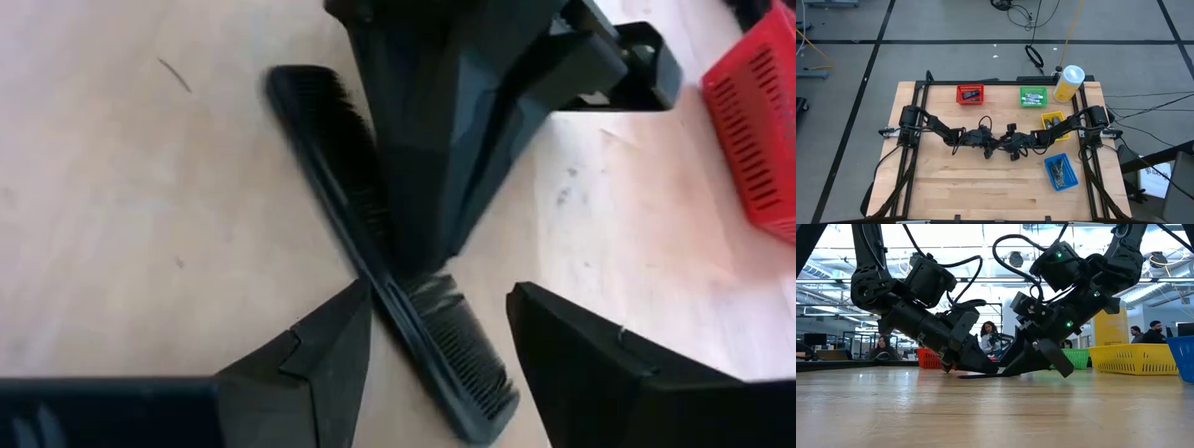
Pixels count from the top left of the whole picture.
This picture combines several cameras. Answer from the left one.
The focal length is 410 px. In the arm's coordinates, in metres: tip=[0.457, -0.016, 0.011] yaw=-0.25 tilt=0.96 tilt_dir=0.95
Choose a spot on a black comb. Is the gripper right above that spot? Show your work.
Black comb: pixel (360, 198)
Going straight down, the gripper lands at: (432, 303)
Offset right in the image ~ -0.024 m
Offset up in the image ~ 0.026 m
Image right, in the arm's axes = (cos(yaw), sin(yaw)) = (cos(-0.25), sin(-0.25)) = (0.969, -0.247)
Image up, in the arm's axes = (-sin(yaw), cos(yaw)) = (0.247, 0.969)
Move = offset right * image right + offset up * image up = -0.024 * (0.969, -0.247) + 0.026 * (0.247, 0.969) = (-0.017, 0.031) m
Target = tip + move = (0.457, -0.016) + (-0.017, 0.031) = (0.440, 0.015) m
Distance to move = sqrt((-0.017)**2 + 0.031**2) = 0.035 m
Lined up (within 0.02 m)? 0.035 >= 0.02, so no
